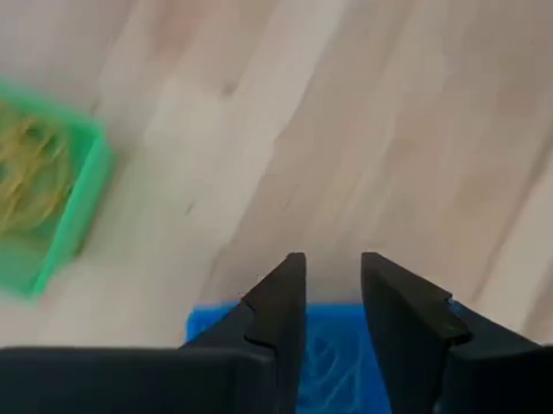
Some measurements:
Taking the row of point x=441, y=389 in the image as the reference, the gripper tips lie above it.
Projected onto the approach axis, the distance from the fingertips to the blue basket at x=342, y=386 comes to 112 mm.
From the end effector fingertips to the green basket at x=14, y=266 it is 239 mm.
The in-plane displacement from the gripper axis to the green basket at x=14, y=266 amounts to 198 mm to the left and 62 mm down.
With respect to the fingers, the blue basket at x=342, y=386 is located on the right.
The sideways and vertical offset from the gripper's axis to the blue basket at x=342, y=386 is 22 mm to the right and 155 mm down.
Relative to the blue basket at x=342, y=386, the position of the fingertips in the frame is higher.
